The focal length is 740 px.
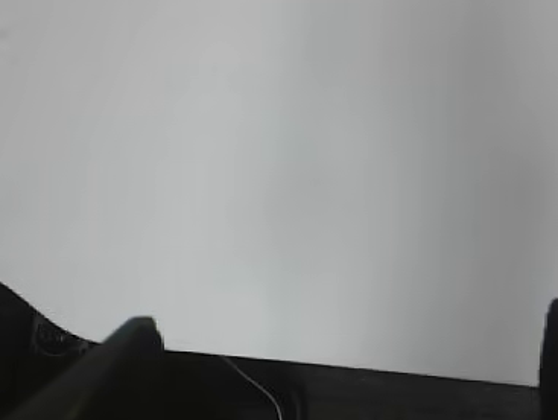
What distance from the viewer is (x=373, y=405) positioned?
1.201m

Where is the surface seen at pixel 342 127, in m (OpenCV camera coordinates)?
(0.027, -0.035, 0.311)

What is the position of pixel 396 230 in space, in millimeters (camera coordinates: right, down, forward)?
(49, 9, 310)

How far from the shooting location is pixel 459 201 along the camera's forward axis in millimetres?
308

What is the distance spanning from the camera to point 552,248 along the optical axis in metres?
0.307

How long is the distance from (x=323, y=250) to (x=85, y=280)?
9.8 cm

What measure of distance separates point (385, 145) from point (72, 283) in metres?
0.141

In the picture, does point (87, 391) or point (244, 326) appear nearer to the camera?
point (87, 391)

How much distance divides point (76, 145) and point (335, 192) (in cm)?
10.7

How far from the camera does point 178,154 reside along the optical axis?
315mm

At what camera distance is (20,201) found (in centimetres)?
31.9

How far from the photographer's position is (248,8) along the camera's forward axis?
0.314 meters

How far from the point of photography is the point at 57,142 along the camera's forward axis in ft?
1.043

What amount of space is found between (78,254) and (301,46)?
0.412ft

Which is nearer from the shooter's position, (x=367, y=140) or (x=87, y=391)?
(x=87, y=391)

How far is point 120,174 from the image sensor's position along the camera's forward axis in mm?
316

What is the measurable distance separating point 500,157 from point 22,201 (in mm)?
198

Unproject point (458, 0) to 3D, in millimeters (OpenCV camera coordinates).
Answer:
(75, -88, 309)

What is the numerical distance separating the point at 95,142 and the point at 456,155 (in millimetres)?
150

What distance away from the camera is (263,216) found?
0.313 meters
